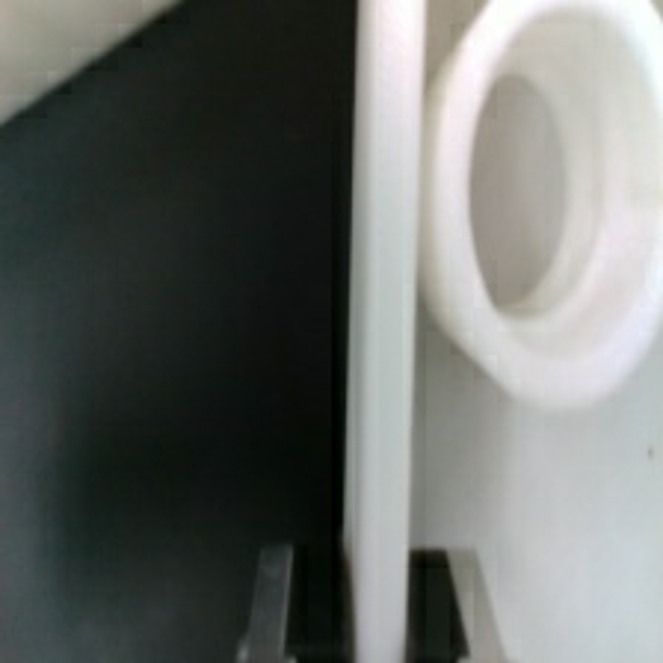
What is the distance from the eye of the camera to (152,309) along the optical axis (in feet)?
0.35

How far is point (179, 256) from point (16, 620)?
0.207 ft

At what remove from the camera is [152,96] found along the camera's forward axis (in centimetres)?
10.4

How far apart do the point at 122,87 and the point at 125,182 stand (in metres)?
0.01

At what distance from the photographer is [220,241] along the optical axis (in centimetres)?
10.7

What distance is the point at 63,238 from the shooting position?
106 millimetres

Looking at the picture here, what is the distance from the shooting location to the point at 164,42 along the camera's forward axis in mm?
103

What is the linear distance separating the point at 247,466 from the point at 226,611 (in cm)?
2.1

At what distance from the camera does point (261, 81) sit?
0.10 m

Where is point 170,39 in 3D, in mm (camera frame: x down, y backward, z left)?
(-35, -103, 37)

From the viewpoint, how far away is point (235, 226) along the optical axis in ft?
0.35

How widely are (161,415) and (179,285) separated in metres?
0.02

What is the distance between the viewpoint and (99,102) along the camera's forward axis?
104 millimetres

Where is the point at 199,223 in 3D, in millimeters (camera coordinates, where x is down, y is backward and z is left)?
(-13, -106, 31)

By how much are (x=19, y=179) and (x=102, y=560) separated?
0.05 metres

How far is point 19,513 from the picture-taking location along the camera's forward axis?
109 mm

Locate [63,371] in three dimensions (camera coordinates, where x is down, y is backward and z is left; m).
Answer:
(0.006, -0.108, 0.063)

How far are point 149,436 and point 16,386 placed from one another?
0.100 ft
